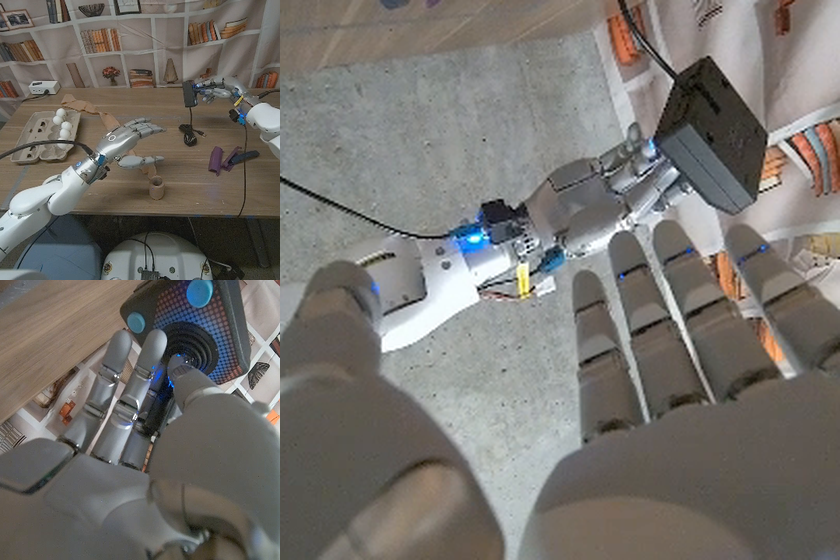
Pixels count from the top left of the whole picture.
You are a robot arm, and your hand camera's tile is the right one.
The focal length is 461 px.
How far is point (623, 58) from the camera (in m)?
0.975
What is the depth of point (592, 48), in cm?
102.5
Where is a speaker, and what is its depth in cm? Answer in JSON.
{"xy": [710, 133], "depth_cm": 35.4}
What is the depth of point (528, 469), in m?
1.079
